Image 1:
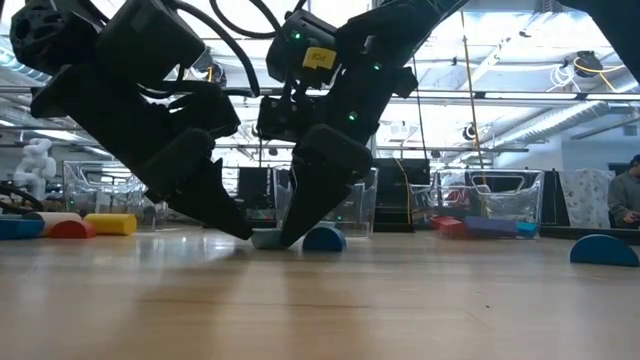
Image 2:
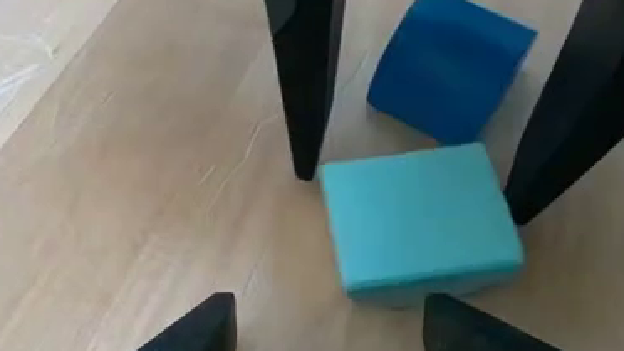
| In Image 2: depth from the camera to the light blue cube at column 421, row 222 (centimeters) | 11 |
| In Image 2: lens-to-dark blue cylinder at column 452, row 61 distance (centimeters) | 12 |
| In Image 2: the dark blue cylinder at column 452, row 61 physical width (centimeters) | 3 |
